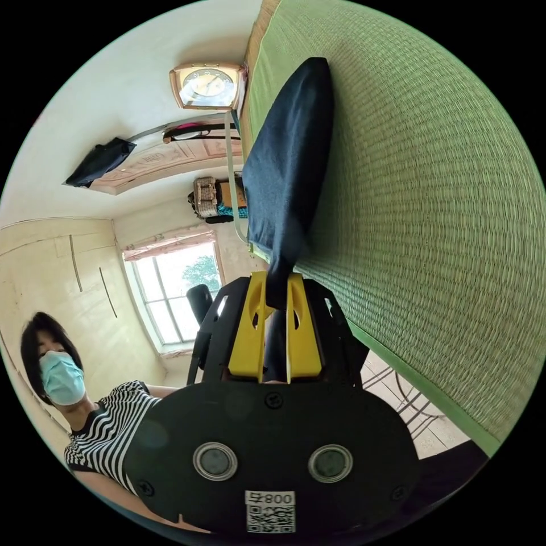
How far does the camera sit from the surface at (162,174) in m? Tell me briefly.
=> Somewhere near 1.4m.
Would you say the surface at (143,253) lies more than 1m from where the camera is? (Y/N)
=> Y
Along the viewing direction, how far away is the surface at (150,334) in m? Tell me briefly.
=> 3.0m or so.
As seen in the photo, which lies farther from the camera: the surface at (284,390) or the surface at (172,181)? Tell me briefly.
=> Farther: the surface at (172,181)
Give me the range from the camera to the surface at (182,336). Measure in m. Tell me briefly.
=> 3.5m.
